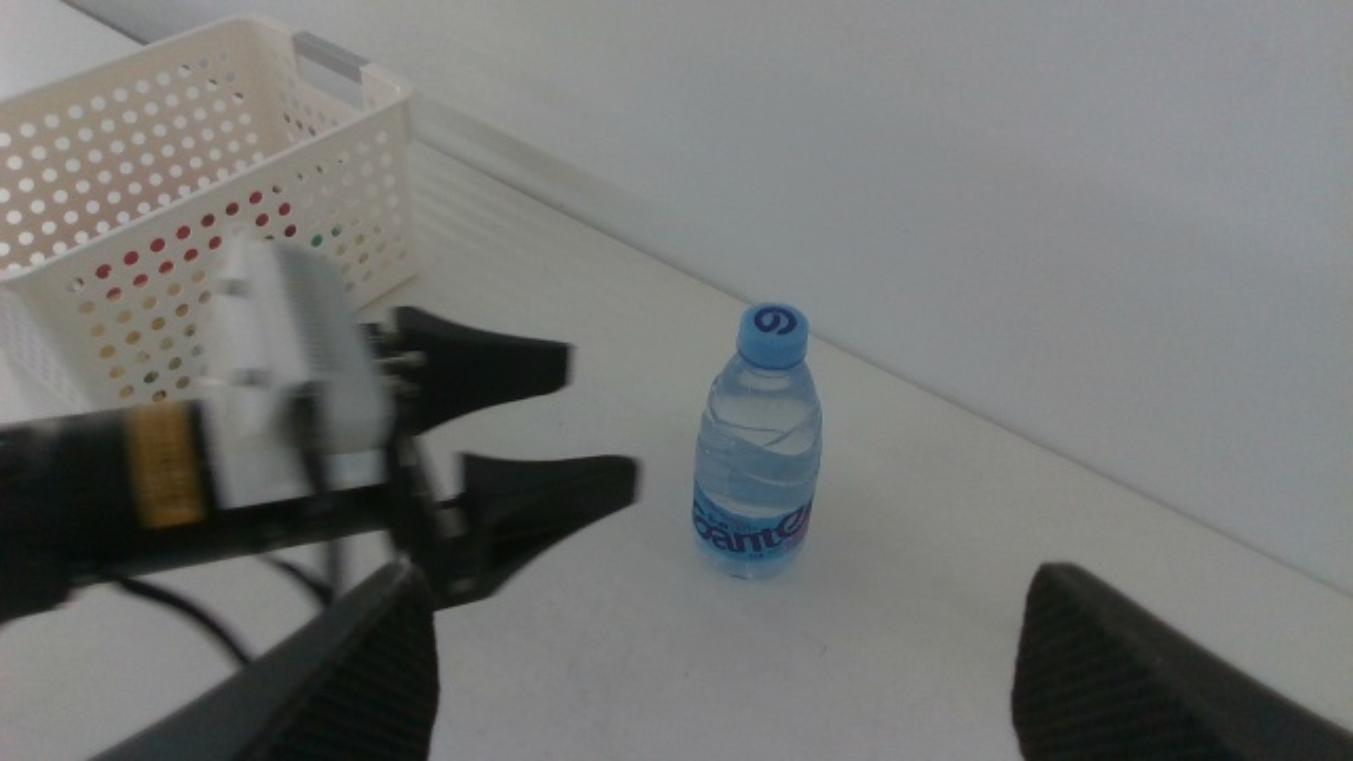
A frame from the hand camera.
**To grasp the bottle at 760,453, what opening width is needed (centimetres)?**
5.9 centimetres

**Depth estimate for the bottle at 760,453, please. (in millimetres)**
450 millimetres

